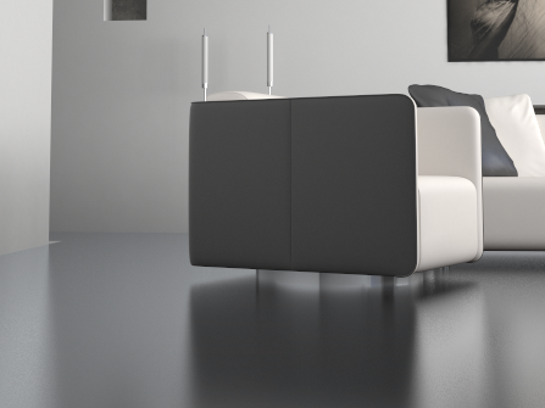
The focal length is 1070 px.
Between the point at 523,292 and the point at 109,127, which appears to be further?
the point at 109,127

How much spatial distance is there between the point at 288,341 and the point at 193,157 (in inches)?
63.3

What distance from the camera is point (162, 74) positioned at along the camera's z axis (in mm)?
7426

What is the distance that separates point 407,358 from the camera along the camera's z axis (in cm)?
230

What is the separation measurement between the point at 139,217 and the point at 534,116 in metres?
3.03

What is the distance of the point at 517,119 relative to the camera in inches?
214

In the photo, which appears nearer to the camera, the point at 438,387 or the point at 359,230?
the point at 438,387

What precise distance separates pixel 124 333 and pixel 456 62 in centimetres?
512

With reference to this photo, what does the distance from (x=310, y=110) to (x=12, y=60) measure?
2.12m

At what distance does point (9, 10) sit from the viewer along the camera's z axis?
17.1 feet

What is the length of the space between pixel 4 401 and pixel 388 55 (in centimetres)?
582

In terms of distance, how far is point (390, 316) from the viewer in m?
3.00

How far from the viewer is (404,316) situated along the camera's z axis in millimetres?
3003

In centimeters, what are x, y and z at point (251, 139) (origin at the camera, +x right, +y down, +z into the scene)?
(-8, -23, 389)

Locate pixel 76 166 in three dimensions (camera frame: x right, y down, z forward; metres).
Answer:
(-1.37, -0.26, 7.47)

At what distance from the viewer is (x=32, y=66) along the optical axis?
565 cm

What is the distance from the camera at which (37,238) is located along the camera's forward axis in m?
5.83

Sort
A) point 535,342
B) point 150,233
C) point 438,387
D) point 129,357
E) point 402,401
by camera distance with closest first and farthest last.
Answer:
1. point 402,401
2. point 438,387
3. point 129,357
4. point 535,342
5. point 150,233

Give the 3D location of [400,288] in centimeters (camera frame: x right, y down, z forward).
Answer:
(44, 28, 377)

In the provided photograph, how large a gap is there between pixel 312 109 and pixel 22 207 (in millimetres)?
2292

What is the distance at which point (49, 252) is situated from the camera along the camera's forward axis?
538 cm

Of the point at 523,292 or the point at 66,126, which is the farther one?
the point at 66,126

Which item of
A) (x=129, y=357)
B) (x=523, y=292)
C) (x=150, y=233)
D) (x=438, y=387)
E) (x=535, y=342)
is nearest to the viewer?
(x=438, y=387)
